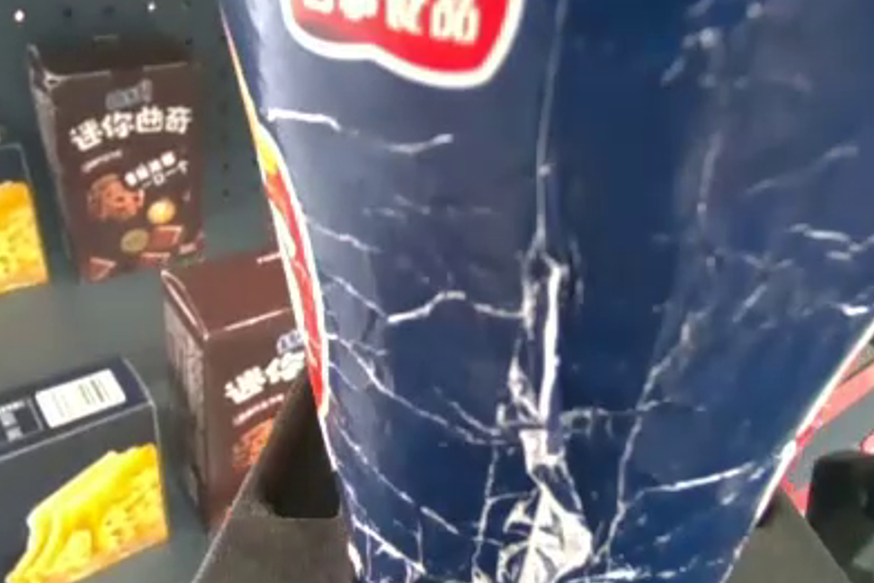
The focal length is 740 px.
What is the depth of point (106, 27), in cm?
43.8
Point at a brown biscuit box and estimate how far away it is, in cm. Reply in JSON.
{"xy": [112, 83], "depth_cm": 41.2}
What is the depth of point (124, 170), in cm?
44.7
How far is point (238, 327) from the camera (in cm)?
28.1
